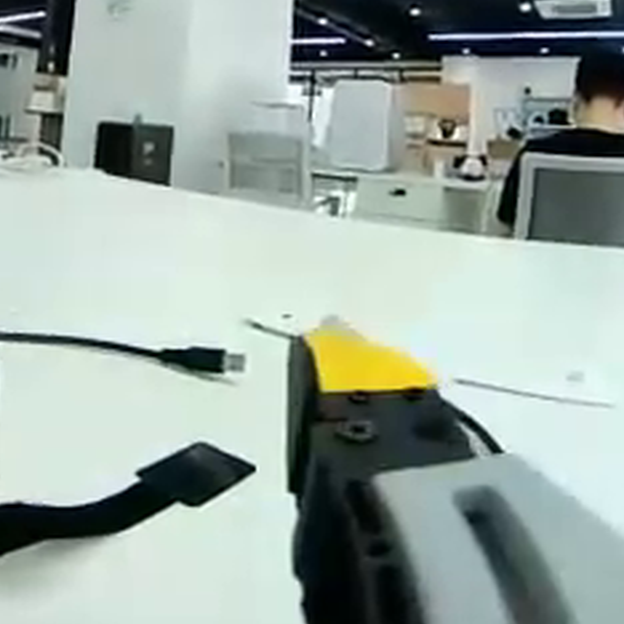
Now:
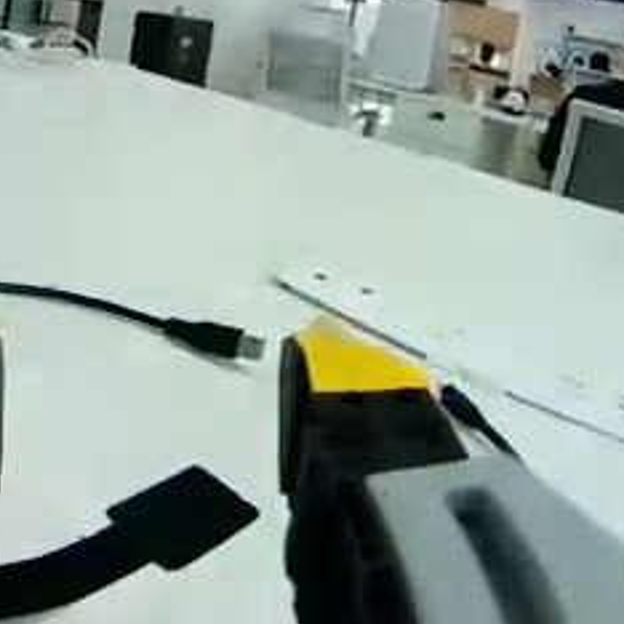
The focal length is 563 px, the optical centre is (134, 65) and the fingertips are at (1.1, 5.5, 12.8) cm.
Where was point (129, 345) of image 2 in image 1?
[126, 373]
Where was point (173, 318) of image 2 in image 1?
[166, 349]
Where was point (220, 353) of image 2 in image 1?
[208, 370]
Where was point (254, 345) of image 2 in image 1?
[236, 360]
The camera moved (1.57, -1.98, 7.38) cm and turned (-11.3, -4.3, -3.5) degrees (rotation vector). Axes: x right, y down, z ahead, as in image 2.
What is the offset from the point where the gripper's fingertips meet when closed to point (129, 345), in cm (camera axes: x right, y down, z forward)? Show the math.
In image 1: (126, 373)
Lens distortion: too large to triangulate
Estimated depth ≈ 25.5 cm
Right of the camera ≈ -0.3 cm
Down from the camera ≈ 13.9 cm
Offset = (right, down, depth) - fingertips = (-0.3, 13.9, 25.5) - (1.1, 5.5, 12.8) = (-1.4, 8.4, 12.7) cm
Between the fingers? no
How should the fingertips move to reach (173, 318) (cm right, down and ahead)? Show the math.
In image 1: (166, 349)
Lens distortion: too large to triangulate
Estimated depth ≈ 26.8 cm
Right of the camera ≈ 2.0 cm
Down from the camera ≈ 13.0 cm
Offset = (right, down, depth) - fingertips = (2.0, 13.0, 26.8) - (1.1, 5.5, 12.8) = (0.9, 7.5, 14.0) cm
Between the fingers? no
